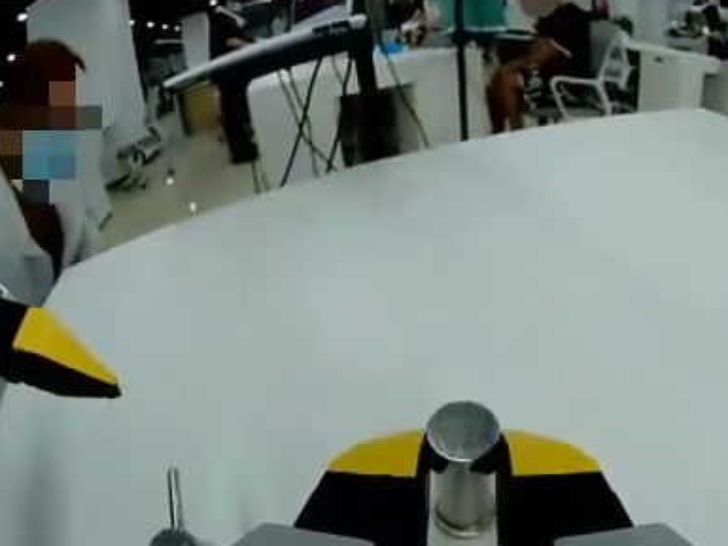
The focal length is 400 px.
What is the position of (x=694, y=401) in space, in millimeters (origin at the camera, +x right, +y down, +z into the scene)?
(156, 67, 138)

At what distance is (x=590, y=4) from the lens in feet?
12.651

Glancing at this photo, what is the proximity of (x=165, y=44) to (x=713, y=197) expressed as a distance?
16.890 ft

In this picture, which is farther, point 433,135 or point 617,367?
point 433,135

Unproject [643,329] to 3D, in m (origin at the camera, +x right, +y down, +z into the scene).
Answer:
(0.156, 0.035, 0.185)

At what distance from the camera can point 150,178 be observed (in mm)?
3670

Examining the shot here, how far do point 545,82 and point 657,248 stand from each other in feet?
6.473

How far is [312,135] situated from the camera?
6.117ft

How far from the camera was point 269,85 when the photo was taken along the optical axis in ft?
5.555

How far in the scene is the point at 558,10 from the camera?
1.605 m

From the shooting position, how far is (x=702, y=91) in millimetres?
2229

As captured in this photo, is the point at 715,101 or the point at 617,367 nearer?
the point at 617,367

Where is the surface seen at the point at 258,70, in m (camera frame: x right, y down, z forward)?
(-0.167, -0.288, 0.520)

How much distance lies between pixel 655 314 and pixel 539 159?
0.904ft

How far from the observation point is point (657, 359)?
166mm

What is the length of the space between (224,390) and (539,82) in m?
2.155

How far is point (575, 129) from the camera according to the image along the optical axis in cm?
49.8

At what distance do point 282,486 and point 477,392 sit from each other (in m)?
0.103

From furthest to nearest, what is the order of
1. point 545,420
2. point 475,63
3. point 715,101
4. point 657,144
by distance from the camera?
point 715,101 → point 475,63 → point 657,144 → point 545,420

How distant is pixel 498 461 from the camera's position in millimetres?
99

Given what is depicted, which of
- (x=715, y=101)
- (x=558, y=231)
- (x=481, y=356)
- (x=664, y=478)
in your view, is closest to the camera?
(x=664, y=478)

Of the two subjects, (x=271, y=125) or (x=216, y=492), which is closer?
(x=216, y=492)

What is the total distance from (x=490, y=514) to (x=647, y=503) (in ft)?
0.216
